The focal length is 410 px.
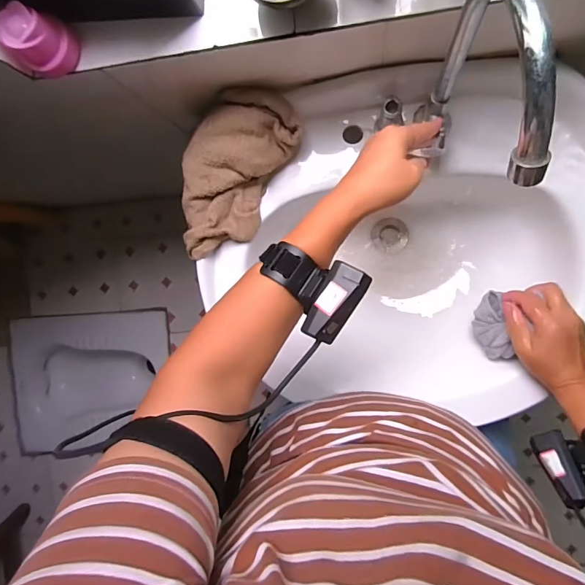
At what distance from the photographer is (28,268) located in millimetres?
1255

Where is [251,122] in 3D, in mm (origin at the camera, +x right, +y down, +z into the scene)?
(-51, -213, 507)

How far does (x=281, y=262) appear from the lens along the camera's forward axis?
358 mm

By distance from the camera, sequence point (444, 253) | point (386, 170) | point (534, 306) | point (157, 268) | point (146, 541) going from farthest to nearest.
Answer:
point (157, 268) → point (444, 253) → point (534, 306) → point (386, 170) → point (146, 541)

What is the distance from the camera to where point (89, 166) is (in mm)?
1260

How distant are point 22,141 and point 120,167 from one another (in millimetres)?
287

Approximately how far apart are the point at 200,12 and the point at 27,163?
3.184 ft

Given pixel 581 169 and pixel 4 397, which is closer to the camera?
pixel 581 169

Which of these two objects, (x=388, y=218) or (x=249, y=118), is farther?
(x=388, y=218)

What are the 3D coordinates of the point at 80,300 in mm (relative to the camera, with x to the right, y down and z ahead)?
(-638, 19, 1259)

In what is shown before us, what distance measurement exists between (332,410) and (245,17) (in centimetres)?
43.7

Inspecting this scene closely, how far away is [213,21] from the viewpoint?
406mm

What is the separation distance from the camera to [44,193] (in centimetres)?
120.5

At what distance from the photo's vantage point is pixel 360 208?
0.367 m

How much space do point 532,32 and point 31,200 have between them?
130.7 centimetres

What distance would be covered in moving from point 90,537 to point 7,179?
3.912 feet

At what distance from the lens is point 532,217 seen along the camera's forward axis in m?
0.574

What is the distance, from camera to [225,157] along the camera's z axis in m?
0.513

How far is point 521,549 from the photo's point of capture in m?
0.254

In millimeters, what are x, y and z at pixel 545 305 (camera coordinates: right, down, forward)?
(297, 14, 485)

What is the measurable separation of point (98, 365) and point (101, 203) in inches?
21.90

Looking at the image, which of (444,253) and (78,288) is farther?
(78,288)

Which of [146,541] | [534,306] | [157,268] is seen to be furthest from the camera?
[157,268]
